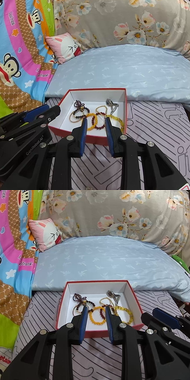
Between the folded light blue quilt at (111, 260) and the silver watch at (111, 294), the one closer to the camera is the silver watch.
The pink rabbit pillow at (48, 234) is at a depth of 64.1 cm.
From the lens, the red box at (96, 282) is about 32.1 cm away.
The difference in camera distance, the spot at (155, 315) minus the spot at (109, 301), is -21.0 cm.
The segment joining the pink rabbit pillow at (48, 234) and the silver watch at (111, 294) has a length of 76.2 cm.
